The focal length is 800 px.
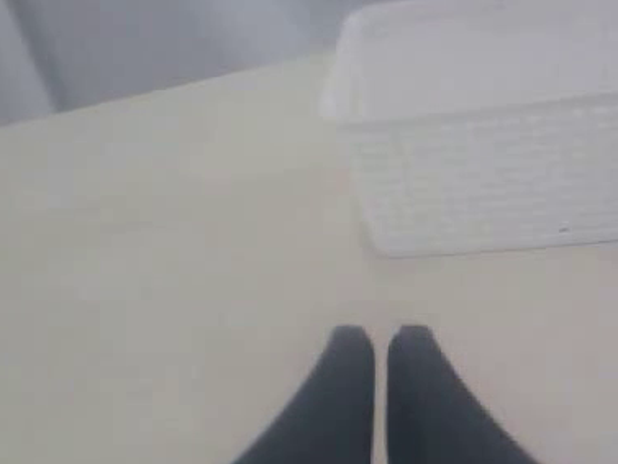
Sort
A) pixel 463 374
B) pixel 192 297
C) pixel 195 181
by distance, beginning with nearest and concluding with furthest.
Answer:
1. pixel 463 374
2. pixel 192 297
3. pixel 195 181

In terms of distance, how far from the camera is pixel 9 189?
60.3cm

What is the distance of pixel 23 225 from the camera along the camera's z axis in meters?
0.56

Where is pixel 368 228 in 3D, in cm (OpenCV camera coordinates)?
(3.4, -0.2, 46.1)

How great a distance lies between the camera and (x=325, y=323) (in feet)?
1.33

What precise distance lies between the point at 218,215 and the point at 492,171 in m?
0.20

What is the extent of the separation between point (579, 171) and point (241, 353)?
185mm

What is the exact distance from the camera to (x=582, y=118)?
1.165 feet

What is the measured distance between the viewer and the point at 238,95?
2.146ft

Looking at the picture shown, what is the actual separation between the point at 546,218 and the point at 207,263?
0.19m

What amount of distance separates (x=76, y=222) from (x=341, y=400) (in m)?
0.48

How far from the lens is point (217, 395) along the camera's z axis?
0.38 metres

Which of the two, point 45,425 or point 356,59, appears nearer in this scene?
point 45,425

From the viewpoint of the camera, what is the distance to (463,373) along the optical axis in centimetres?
35.4

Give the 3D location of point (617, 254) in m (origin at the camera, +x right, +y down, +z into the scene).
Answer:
(0.152, 0.012, 0.388)

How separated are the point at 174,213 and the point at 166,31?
273mm

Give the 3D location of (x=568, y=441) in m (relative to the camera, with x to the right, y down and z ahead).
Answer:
(0.101, 0.081, 0.312)

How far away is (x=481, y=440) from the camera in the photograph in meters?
0.08

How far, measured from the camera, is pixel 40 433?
0.39 metres

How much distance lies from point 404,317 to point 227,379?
8.8 cm

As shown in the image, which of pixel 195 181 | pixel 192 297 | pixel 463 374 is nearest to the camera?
pixel 463 374

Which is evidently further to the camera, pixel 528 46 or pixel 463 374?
pixel 528 46

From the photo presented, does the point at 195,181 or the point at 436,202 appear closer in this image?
the point at 436,202
